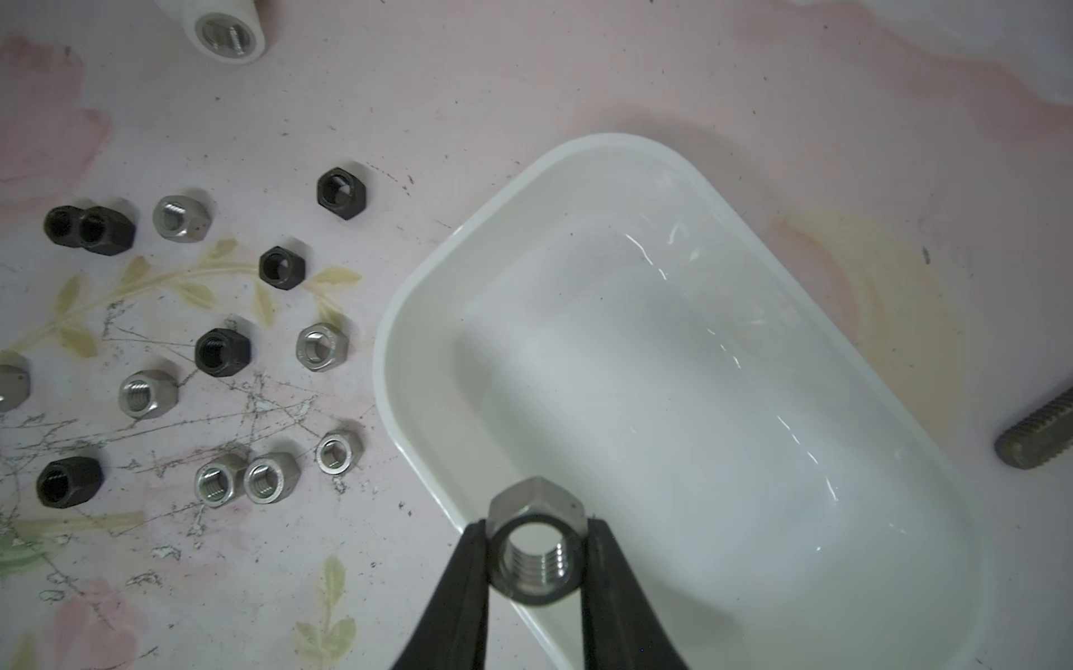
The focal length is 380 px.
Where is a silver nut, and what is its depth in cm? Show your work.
Location: (147, 389)
Edges: (148, 370), (148, 417)
Size in pixels = 417 − 370 = 47 px
Actual size ≈ 2.5 cm
Distance = focal length × actual size / size in pixels = 380 × 2.5 / 47 = 20.2 cm
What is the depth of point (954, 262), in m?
0.210
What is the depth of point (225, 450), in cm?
22.3
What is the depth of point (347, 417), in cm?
22.1
